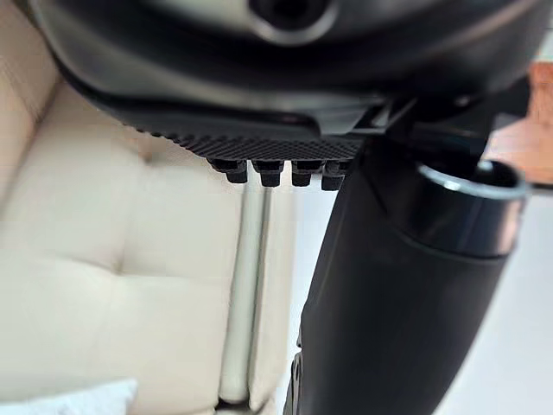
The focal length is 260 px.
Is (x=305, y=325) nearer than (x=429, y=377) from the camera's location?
No

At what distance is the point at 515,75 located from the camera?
1.82 inches

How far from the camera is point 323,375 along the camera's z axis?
0.077 metres

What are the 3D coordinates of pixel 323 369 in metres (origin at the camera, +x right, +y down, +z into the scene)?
(0.011, 0.044, 0.076)

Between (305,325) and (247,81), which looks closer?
(247,81)

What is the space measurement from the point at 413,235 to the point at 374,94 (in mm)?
28

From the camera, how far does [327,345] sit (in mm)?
72

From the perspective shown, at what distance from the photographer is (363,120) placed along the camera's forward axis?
0.053 metres

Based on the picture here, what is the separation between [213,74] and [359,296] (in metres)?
0.056

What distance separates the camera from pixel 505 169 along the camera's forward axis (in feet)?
0.185

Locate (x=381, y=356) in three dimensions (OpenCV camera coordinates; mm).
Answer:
(22, 32, 62)

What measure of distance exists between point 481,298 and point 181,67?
0.074 meters

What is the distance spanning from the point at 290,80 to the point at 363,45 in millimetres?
13

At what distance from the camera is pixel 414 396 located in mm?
63

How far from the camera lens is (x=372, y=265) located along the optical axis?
58 millimetres

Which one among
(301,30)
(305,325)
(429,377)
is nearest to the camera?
(301,30)

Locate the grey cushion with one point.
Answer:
(70, 401)

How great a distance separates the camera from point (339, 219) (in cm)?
6.7
